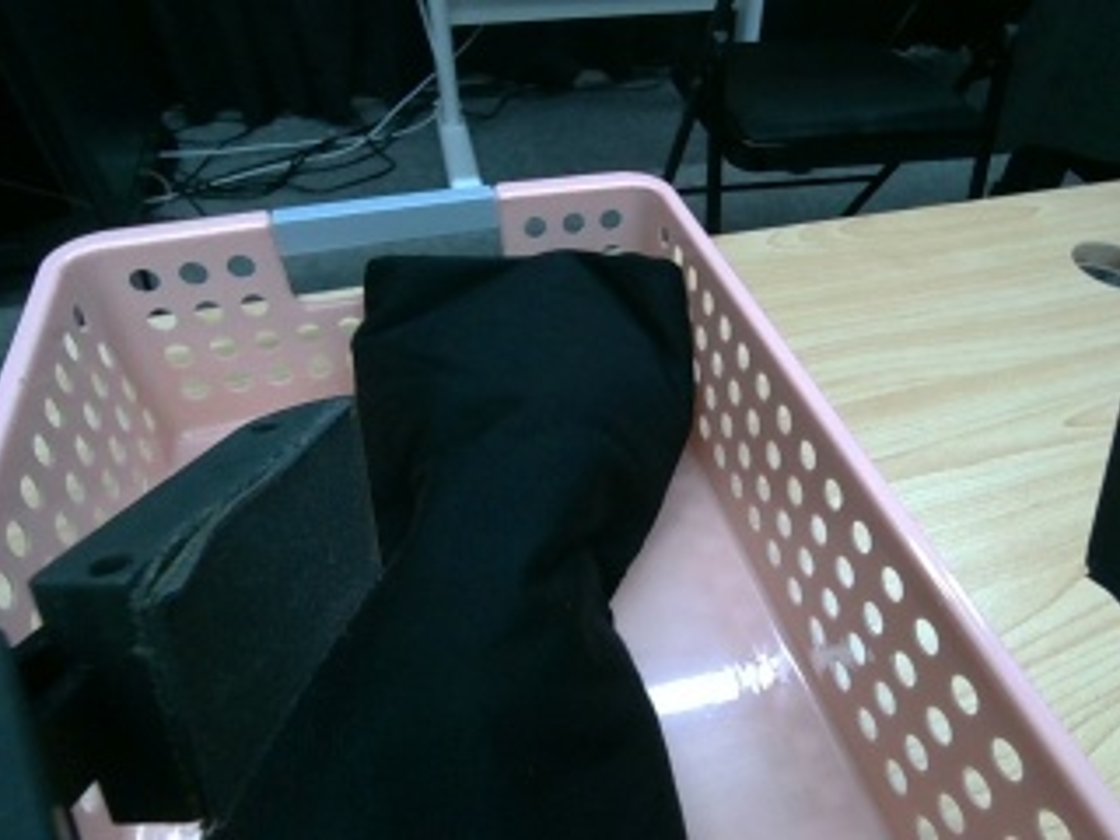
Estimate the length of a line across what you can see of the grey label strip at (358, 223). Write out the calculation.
True size ≈ 7.8 cm
Edge pixels: (274, 234), (496, 206)
Size in pixels = √((496 - 274)² + (234 - 206)²) = 224 px
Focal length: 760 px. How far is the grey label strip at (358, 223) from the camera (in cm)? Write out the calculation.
Depth = focal length · true size / size in pixels = 760 · 7.8 / 224 = 26.5 cm
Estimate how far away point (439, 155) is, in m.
1.79
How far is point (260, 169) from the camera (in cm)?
170.1
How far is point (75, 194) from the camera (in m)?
1.20
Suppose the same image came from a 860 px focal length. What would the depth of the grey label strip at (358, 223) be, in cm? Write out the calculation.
Depth = focal length · true size / size in pixels = 860 · 7.8 / 224 = 29.9 cm
